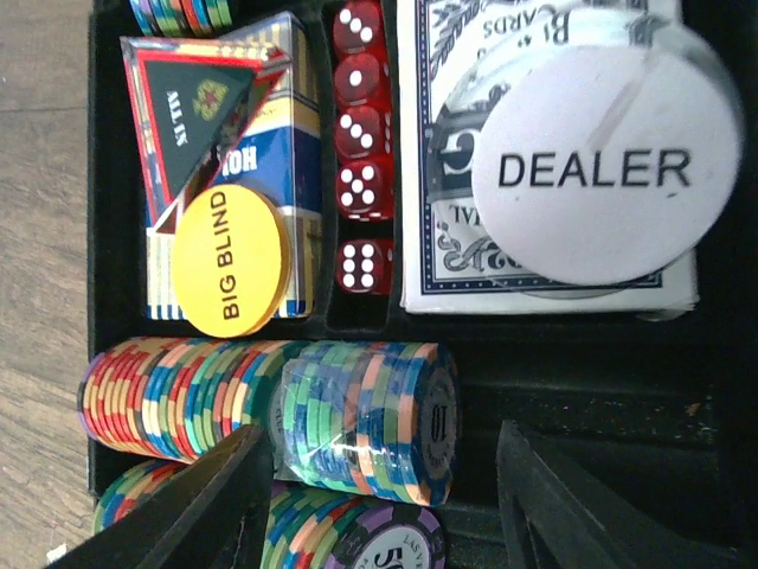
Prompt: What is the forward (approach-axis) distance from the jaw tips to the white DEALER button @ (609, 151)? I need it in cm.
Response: 2.0 cm

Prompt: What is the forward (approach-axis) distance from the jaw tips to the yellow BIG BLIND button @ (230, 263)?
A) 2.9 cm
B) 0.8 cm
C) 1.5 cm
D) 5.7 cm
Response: D)

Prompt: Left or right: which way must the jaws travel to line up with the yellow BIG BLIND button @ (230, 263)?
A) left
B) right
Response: A)

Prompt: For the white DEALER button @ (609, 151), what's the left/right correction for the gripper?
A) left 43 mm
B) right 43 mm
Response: B)

